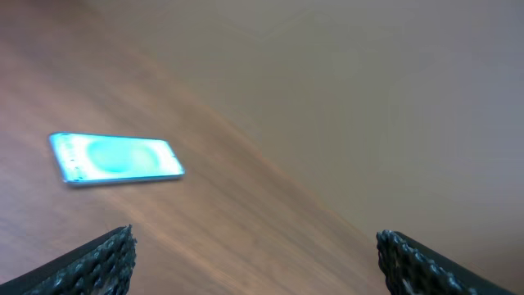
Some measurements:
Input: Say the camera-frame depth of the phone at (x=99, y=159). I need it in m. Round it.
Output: 0.29
